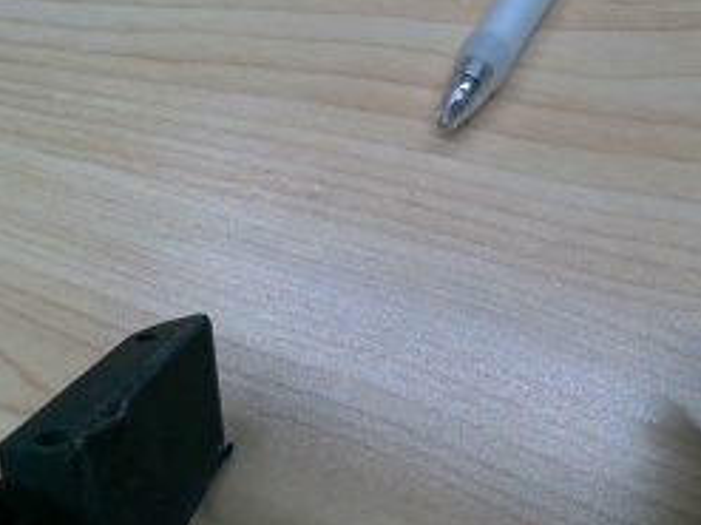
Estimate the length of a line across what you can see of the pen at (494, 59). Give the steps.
Physical size ≈ 1.1 cm
Edges: (467, 43), (511, 69)
Size in the image = sqrt((511 - 467)^2 + (69 - 43)^2) = 51 px
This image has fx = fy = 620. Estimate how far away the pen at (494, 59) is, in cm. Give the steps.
Distance = focal length * physical size / size in the image = 620 * 1.1 / 51 = 13.4 cm
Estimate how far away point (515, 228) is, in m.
0.12
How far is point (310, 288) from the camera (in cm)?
11.4
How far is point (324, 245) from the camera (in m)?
0.12
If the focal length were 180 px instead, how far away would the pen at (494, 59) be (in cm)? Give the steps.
Distance = focal length * physical size / size in the image = 180 * 1.1 / 51 = 3.9 cm
